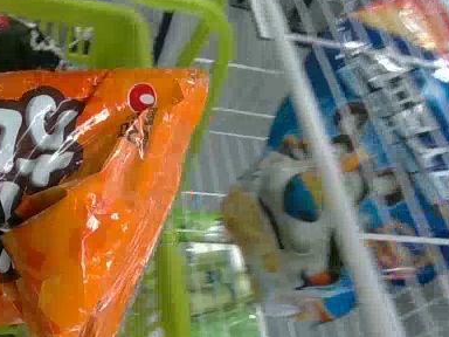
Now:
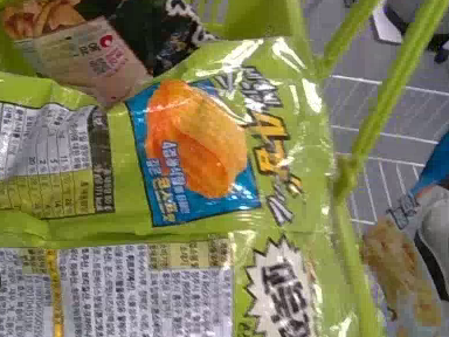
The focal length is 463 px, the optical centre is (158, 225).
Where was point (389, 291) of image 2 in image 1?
[242, 246]
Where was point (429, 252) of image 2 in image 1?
[269, 209]
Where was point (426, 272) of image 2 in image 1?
[266, 226]
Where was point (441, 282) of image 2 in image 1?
[277, 233]
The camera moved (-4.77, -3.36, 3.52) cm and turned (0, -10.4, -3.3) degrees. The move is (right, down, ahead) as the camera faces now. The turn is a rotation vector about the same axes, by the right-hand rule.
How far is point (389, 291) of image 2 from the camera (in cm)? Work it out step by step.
Same point in image 1: (242, 246)
Lens distortion: small
With the camera's turn undone = (242, 246) rotated by (0, 10.4, 3.3) degrees = (331, 255)
Shift in x = 331 - 389 = -58 px
Pixels from centre = 331 - 158 = 173 px
Depth = (focal length * move right - pixels from centre * move ahead) / shift = (463 * (-4.77) - 173 * 3.52) / (-58) = (-2208.51 - 608.96) / (-58) = -2817.47 / (-58) = 48.6 cm
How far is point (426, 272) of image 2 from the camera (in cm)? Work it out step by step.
Same point in image 1: (266, 226)
Lens distortion: small
With the camera's turn undone = (266, 226) rotated by (0, 10.4, 3.3) degrees = (359, 235)
Shift in x = 359 - 426 = -67 px
Pixels from centre = 359 - 158 = 201 px
Depth = (focal length * move right - pixels from centre * move ahead) / shift = (463 * (-4.77) - 201 * 3.52) / (-67) = (-2208.51 - 707.52) / (-67) = -2916.03 / (-67) = 43.5 cm
